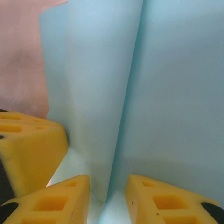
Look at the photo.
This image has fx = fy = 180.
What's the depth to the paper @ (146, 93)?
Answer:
3.2 inches
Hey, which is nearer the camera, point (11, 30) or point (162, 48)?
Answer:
point (162, 48)
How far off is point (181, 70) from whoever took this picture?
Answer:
3.0 inches
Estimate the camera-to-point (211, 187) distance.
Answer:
2.9 inches
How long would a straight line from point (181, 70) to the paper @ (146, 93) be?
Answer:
0.7 inches
